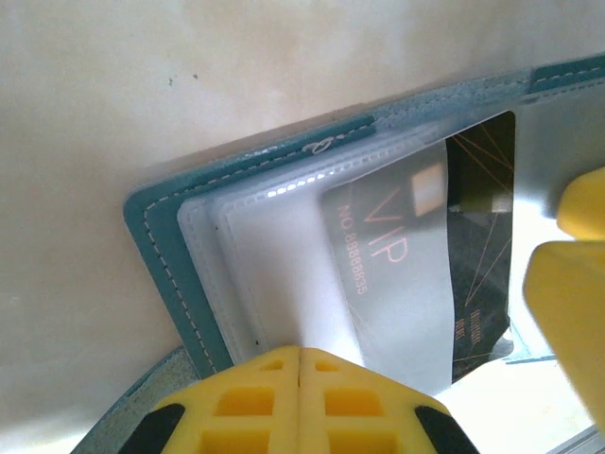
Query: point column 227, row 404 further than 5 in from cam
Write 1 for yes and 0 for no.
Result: 0
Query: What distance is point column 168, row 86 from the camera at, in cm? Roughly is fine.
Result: Depth: 7 cm.
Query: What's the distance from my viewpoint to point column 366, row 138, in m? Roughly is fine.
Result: Approximately 0.08 m.
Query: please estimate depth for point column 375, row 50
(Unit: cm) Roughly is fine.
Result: Maybe 8 cm.
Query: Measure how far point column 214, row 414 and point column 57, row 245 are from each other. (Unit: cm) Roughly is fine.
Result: It's about 4 cm.
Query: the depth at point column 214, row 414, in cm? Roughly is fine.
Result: I'd say 6 cm.
